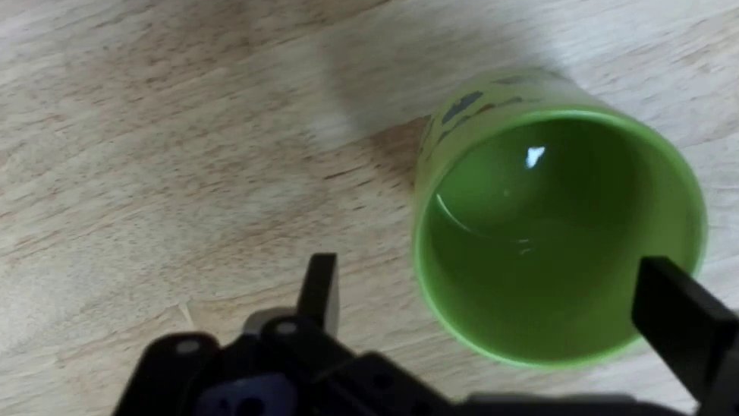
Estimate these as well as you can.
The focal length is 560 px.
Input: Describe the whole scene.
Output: A green cup with a glossy inside sits on a pale surface with a wood-grain look, its open end facing the camera. Dark marks decorate part of its outside. Black gripper parts reach in along the bottom and right edges of the view.
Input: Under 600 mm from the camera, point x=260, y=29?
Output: yes
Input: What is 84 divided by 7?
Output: 84 divided by 7 is 12.
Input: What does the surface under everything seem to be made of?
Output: Wood, or something wood-patterned
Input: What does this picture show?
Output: It shows an empty green cup on a light wood-grain surface, with parts of a black gripper near it.
